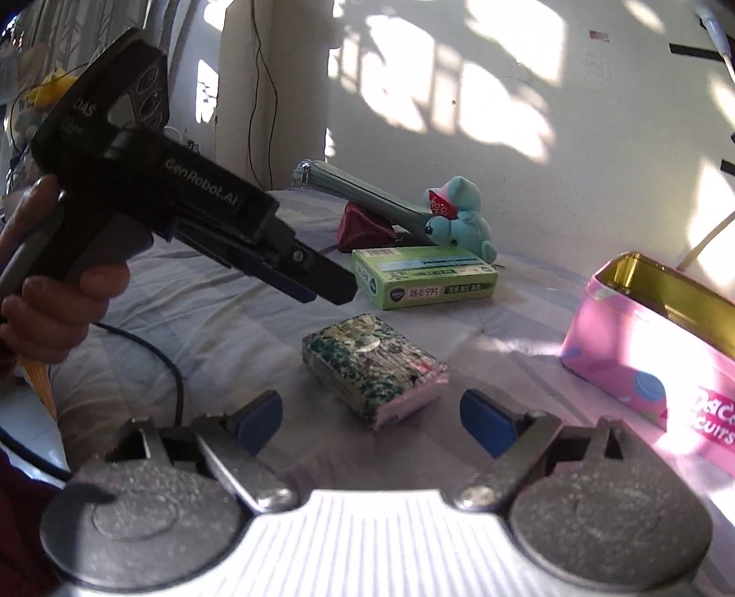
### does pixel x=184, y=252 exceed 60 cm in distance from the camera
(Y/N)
N

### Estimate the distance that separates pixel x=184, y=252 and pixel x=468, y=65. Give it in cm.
roughly 52.0 cm

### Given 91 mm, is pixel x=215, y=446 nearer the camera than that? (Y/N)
Y

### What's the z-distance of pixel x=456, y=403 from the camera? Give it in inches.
roughly 7.8 in

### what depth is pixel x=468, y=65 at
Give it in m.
roughly 0.438 m

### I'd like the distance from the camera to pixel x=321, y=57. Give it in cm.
roughly 59.1 cm

